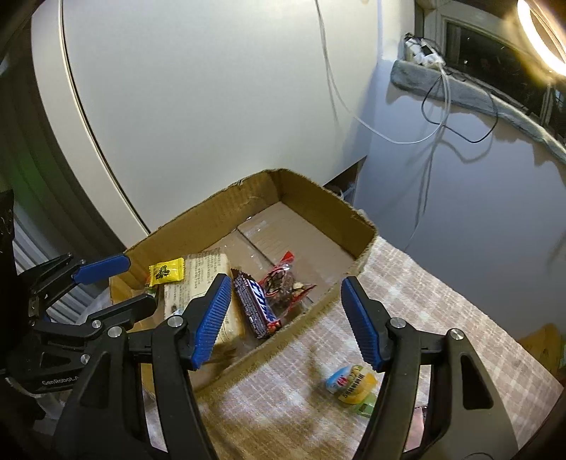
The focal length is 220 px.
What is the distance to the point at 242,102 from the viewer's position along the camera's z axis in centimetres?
26.8

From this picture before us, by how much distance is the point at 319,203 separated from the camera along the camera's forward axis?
0.837 ft

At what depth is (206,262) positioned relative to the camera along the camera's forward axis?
0.687ft

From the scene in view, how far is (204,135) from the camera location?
0.846 feet

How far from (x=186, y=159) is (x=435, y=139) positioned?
0.554 m

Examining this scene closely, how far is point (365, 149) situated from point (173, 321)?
0.655 meters

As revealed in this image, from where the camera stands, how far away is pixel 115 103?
0.498 feet

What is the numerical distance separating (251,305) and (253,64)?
0.974 ft

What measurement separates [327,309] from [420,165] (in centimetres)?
50.8

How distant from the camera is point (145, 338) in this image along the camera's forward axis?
61 millimetres

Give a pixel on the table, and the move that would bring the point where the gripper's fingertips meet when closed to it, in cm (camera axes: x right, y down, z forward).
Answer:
(442, 301), offset (18.2, 5.3, 6.2)

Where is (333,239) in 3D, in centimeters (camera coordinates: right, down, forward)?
(6.0, 1.9, 26.0)

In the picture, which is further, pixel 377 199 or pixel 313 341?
pixel 377 199

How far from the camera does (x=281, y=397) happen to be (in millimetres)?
149

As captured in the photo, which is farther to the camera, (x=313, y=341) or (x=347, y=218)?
(x=347, y=218)

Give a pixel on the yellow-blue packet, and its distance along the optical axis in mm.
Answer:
(348, 384), 141 mm

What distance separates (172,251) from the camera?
0.236m

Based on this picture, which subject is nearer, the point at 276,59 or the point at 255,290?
the point at 255,290

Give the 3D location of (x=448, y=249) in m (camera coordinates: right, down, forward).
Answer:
(0.516, 0.081, 0.540)

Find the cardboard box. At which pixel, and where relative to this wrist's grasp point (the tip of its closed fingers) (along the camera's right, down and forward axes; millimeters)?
(357, 226), offset (74, -33, 85)
